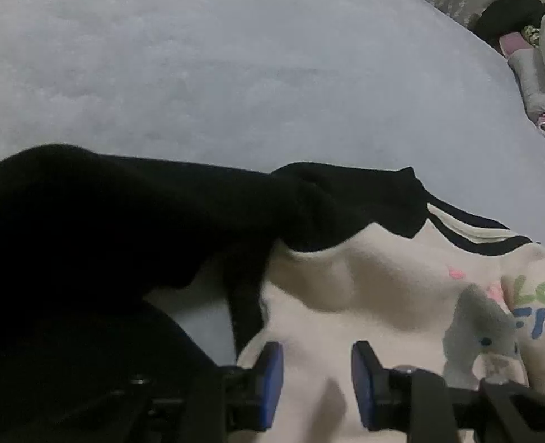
In this picture, how far from the camera is the point at x=88, y=118? Roughly is fine. 229mm, roughly.
As seen in the photo, which lies farther from the camera: the point at x=59, y=381 or the point at x=421, y=133? The point at x=421, y=133, it's more distant.
In three-dimensional space, how far apart are the point at x=336, y=262 and the point at x=281, y=323? Roughly is fine. I'd say 39mm.
Estimate depth: the point at x=281, y=323. Roughly is fine. 188mm from the camera.
Depth estimate for the point at x=237, y=196, please. Roughly is fine. Roughly 185mm from the viewpoint.
distance the point at x=237, y=196 and the point at x=421, y=133
Roughly is fine. Roughly 300mm.
Distance between the point at x=59, y=381 and the point at x=88, y=118 please
Roughly is fine. Estimated: 155mm.
